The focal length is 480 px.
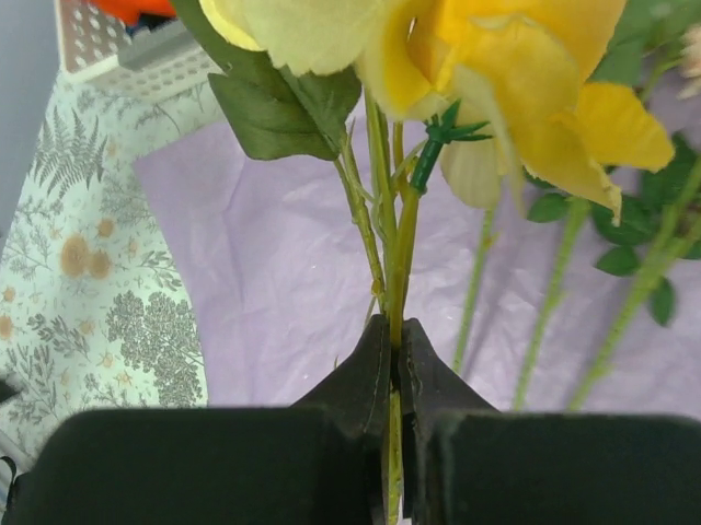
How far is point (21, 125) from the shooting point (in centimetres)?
59.2

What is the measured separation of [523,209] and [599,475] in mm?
308

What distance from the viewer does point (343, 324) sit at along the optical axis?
1.244 feet

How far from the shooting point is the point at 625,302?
284 mm

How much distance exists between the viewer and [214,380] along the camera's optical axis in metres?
0.44

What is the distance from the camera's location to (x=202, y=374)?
444 mm

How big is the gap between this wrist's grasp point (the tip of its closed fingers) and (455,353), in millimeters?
199

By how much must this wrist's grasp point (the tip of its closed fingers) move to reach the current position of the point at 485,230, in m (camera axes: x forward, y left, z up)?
(0.178, -0.081, 0.043)

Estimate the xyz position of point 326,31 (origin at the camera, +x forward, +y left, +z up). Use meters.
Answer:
(0.084, 0.004, 0.041)

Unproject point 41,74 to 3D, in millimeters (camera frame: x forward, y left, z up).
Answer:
(586, 356, 218)

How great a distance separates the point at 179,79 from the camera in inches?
17.48

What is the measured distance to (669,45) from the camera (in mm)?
247

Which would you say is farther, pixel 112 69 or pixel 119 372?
pixel 119 372

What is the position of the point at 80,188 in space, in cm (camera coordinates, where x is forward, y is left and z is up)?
(53.5, 28.6, 7.9)

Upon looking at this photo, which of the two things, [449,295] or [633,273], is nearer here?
[633,273]

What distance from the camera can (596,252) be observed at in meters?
0.29

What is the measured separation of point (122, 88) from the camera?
0.45m

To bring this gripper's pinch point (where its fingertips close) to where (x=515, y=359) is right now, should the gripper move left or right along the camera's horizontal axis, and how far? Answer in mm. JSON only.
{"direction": "right", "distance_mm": 98}

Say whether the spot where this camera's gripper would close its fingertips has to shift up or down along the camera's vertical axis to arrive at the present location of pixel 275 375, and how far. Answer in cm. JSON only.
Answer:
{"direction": "down", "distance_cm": 7.6}

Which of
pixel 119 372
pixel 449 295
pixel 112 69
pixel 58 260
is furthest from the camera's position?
pixel 58 260

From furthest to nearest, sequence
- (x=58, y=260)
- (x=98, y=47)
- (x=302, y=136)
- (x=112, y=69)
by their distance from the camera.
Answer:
(x=58, y=260) → (x=98, y=47) → (x=112, y=69) → (x=302, y=136)

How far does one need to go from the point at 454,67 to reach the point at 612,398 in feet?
0.92

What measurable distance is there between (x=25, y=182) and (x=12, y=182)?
0.101ft

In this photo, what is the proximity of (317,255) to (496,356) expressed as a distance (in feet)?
0.54

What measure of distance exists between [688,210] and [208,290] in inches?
14.96

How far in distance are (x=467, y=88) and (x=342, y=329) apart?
12.08 inches

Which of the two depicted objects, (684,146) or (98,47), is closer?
(684,146)
